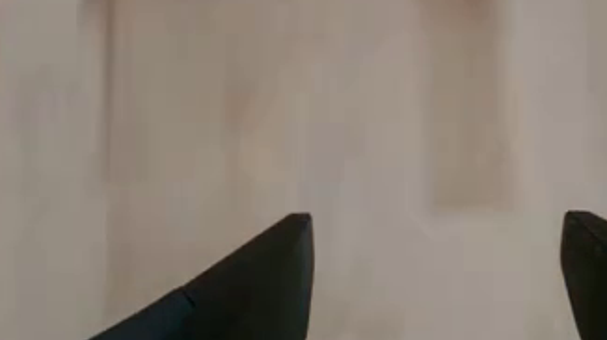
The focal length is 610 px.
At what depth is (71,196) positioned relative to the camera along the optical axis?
0.840 feet

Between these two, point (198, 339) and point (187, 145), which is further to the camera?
point (187, 145)

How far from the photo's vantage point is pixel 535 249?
0.277 metres

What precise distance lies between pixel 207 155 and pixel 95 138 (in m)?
0.045

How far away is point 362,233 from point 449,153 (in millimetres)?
57

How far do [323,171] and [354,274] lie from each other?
1.84 inches

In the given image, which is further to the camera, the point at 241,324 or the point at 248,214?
the point at 248,214

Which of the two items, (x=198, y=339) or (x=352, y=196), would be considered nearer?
(x=198, y=339)

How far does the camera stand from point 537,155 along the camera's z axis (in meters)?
0.285

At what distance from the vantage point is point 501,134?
28.4 centimetres

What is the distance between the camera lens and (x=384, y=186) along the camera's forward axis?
0.273 meters

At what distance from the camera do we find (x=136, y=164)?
0.856ft

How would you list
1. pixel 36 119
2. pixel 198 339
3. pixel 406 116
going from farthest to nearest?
pixel 406 116 > pixel 36 119 > pixel 198 339

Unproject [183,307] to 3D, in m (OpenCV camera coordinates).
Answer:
(-0.014, 0.016, 0.073)

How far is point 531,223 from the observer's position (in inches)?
10.98

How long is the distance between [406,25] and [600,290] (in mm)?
218

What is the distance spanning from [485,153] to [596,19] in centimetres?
10.2

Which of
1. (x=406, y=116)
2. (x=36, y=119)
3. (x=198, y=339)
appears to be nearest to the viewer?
(x=198, y=339)

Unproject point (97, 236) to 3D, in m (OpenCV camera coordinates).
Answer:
(-0.081, 0.026, 0.255)

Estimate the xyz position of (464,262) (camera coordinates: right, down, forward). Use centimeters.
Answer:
(7.4, 4.2, 27.2)

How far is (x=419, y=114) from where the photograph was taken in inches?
11.04

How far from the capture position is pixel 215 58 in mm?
272

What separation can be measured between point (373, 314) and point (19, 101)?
0.561 feet
